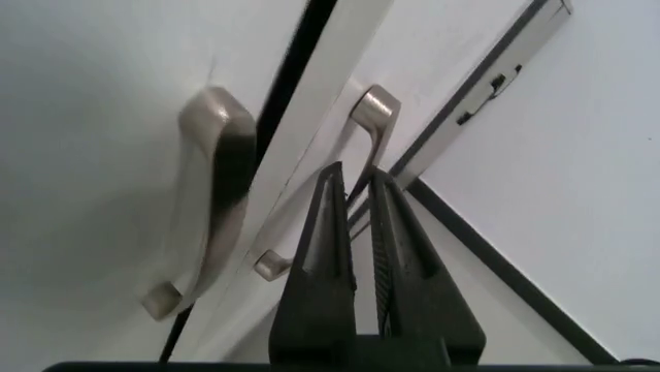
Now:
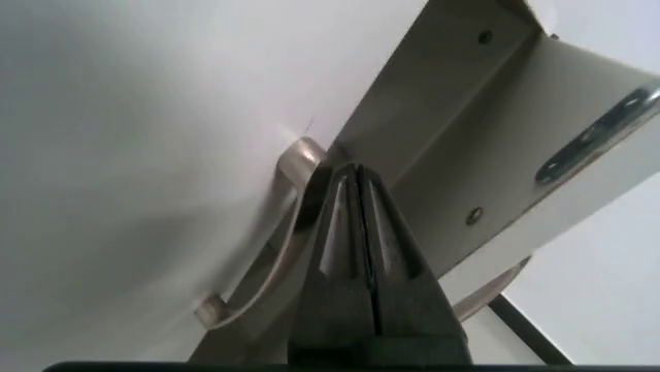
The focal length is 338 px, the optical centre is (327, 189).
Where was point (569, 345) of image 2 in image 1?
[568, 305]
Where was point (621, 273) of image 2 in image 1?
[621, 232]
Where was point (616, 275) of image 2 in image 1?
[616, 234]
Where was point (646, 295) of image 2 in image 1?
[646, 252]
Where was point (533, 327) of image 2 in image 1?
[532, 288]
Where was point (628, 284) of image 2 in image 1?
[628, 243]
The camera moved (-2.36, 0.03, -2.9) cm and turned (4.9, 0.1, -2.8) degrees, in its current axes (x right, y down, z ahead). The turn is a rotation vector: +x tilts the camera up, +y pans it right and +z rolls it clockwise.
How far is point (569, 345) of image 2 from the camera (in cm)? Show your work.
In image 1: (568, 305)
Lens distortion: small
Without the rotation = (568, 305) rotated by (-4.9, -0.1, 2.8) degrees = (569, 350)
Shift in y = 350 - 345 = 5 px, too small to triangulate
Estimated depth ≈ 106.1 cm
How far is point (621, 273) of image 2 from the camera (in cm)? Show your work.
In image 1: (621, 232)
Lens distortion: too large to triangulate
Estimated depth ≈ 92.4 cm
